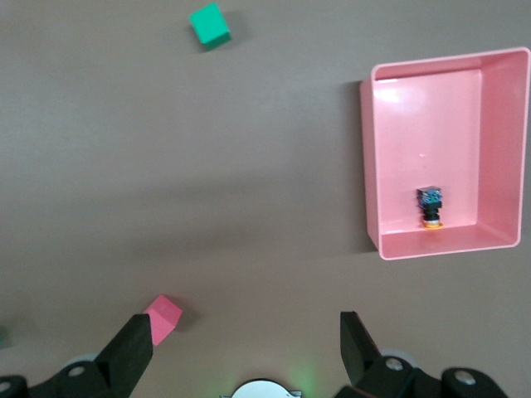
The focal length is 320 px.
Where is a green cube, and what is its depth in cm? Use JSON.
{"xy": [212, 32], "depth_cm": 52.8}
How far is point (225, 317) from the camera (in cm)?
69.2
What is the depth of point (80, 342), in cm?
70.7
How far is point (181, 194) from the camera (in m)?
0.634
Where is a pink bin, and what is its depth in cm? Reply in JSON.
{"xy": [445, 119], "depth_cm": 60.1}
